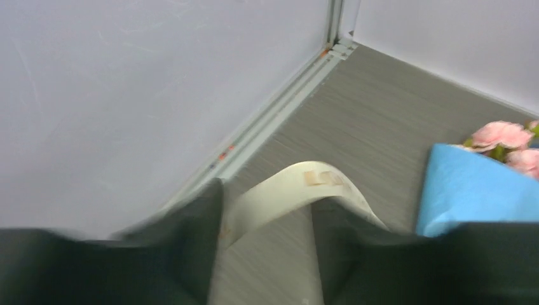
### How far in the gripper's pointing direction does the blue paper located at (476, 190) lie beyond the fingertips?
Around 12.0 cm forward.

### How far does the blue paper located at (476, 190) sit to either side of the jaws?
Should be 28.8 cm to the right.

